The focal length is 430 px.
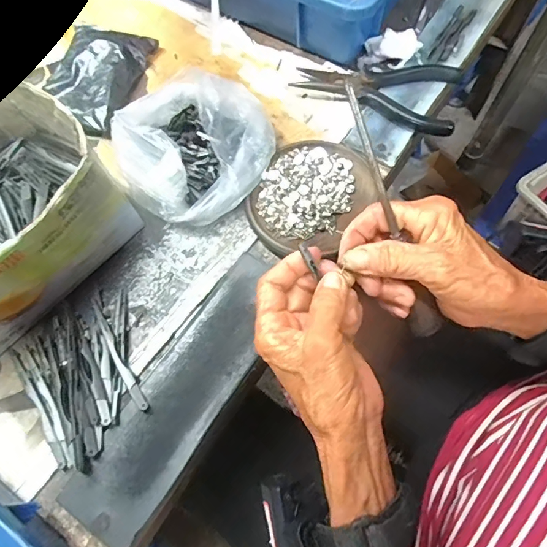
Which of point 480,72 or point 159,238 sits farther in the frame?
point 480,72

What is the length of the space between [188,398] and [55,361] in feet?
0.348

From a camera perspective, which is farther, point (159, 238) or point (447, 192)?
point (447, 192)

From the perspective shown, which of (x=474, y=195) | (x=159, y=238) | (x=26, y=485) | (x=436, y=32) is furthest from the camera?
(x=474, y=195)

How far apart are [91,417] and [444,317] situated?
0.824 ft

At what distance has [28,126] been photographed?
35.8 centimetres

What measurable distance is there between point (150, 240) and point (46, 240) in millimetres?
97

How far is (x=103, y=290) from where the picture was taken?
1.140 ft

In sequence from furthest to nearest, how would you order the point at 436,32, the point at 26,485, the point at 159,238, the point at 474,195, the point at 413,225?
1. the point at 474,195
2. the point at 436,32
3. the point at 159,238
4. the point at 26,485
5. the point at 413,225

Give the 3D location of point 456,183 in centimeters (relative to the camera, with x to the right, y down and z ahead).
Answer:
(46.5, -22.8, 108.2)

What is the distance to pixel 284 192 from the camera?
360mm

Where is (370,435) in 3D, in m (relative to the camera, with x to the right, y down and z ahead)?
(0.056, 0.092, 0.243)

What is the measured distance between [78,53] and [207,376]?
354 mm

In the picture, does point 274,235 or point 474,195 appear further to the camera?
point 474,195

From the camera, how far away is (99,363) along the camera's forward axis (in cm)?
31.5

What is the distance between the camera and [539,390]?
0.328 metres

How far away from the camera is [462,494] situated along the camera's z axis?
0.312m

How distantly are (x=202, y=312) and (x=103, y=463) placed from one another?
4.78 inches

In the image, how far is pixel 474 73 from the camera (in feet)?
3.587

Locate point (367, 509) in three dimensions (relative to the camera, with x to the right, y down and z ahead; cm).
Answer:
(5.2, 13.0, 23.5)

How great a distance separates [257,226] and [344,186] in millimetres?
83

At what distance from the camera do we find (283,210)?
1.161 feet

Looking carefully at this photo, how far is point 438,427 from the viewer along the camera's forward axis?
0.395 metres
